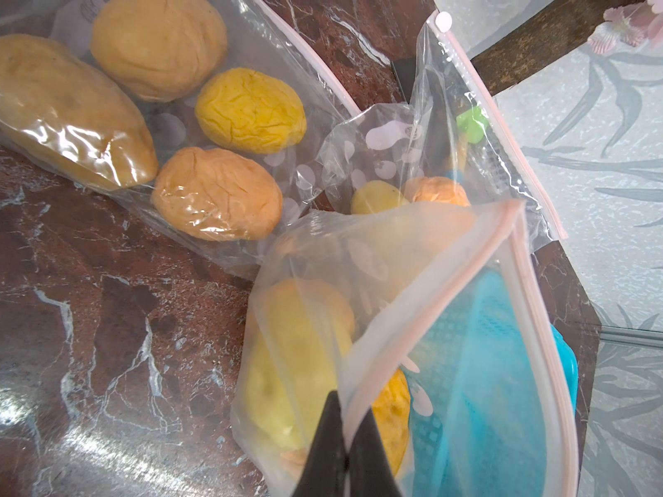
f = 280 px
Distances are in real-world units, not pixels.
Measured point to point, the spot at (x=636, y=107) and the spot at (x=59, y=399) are 753 millimeters apart.
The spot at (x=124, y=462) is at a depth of 204 millimeters.
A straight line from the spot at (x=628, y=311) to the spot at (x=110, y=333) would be 1049 millimeters long.
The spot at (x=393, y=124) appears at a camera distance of 282 millimeters.
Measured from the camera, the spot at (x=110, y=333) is 205 millimeters away.
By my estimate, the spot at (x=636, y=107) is 409 millimeters from the camera.
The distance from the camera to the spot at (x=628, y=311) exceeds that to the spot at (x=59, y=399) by 491 millimeters.
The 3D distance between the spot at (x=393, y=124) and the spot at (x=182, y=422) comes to 309 millimeters.
